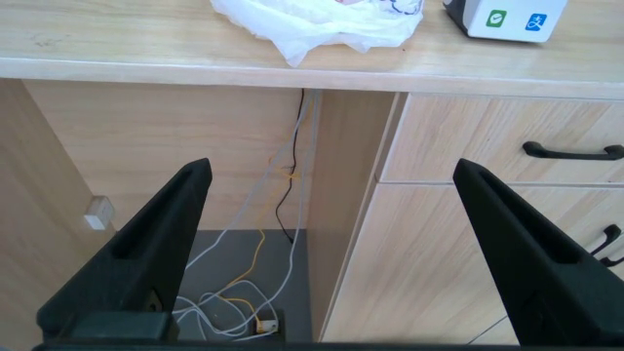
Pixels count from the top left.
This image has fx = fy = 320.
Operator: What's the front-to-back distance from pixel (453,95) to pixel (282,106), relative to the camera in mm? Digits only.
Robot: 530
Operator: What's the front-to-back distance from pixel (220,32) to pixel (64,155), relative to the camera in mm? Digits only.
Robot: 577
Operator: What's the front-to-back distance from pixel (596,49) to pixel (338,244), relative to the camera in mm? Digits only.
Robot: 270
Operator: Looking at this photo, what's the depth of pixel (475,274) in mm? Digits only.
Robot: 615
